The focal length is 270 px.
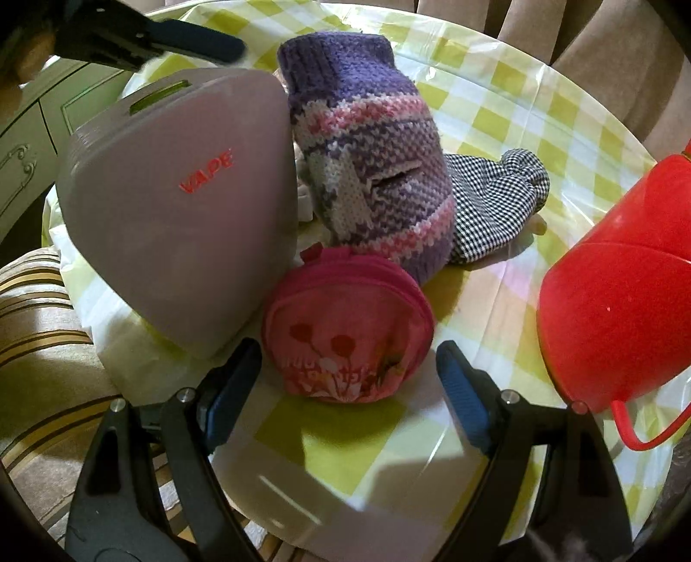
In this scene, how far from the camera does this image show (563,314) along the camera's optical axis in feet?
0.42

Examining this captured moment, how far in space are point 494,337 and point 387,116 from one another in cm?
14.2

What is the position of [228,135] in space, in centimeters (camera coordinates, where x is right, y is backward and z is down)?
(-3.4, -6.3, -3.8)

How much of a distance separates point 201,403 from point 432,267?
11.3 centimetres

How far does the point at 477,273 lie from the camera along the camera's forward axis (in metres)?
0.17

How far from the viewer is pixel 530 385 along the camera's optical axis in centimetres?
13.1

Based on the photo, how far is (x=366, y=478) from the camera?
3.91 inches

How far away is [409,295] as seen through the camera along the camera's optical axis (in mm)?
95

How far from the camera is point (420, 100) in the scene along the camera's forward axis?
10.1 centimetres

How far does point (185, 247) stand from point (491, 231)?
7.02 inches

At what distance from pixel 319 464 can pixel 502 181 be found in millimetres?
237

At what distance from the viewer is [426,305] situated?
0.322 ft

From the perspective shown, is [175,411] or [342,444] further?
[342,444]

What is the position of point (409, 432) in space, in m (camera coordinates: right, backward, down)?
(0.031, -0.115, 0.083)

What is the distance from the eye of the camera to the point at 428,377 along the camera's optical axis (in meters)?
0.13

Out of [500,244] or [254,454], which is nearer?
[254,454]

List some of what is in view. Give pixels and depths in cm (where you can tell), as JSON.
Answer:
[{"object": "white plastic case", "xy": [182, 202], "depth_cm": 6.0}, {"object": "purple striped knit sock", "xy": [372, 143], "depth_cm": 8.8}, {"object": "round pink pouch", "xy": [345, 328], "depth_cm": 9.8}, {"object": "black-and-white checked sock", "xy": [497, 202], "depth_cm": 18.6}, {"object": "striped cushion", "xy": [39, 328]}]

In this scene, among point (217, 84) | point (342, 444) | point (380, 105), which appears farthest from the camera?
point (342, 444)
